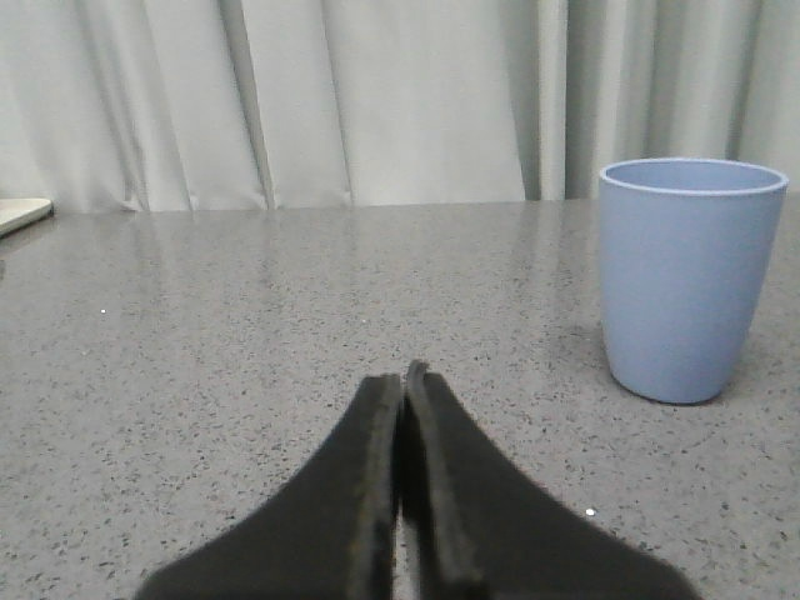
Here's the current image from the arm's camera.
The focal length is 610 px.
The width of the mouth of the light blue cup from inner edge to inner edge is 3 inches.
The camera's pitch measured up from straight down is 68°.
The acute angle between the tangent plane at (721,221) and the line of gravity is 8°.
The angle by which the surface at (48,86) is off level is 85°.
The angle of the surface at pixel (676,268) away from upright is 10°.
